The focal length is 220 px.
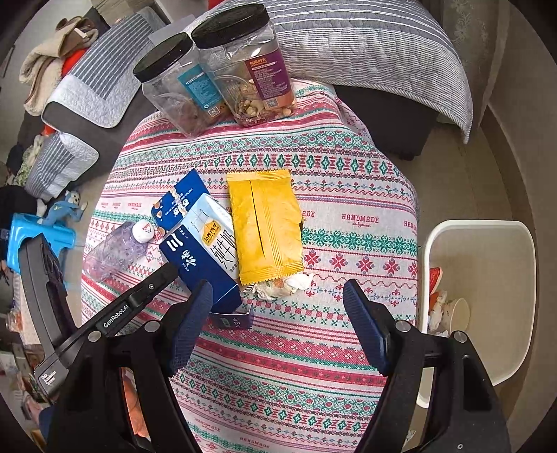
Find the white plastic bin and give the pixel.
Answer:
(490, 301)

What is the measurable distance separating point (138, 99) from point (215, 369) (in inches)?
38.40

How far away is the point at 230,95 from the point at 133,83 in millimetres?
761

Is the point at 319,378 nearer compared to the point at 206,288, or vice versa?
the point at 206,288

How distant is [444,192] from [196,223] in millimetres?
567

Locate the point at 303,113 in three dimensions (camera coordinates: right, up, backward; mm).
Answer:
(35, 160, -276)

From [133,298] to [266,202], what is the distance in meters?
0.158

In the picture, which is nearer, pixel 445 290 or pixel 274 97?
pixel 274 97

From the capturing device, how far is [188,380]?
8.59 inches

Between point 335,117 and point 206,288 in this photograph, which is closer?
point 206,288

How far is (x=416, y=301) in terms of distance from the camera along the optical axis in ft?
0.615

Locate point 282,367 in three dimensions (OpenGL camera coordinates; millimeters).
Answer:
(4, -155, -202)

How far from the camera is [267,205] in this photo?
0.735 feet

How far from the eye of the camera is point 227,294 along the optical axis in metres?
0.195

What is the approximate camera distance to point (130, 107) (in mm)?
621

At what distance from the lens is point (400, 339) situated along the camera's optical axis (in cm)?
6.6

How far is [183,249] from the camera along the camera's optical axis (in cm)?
22.0

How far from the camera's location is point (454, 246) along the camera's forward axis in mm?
255
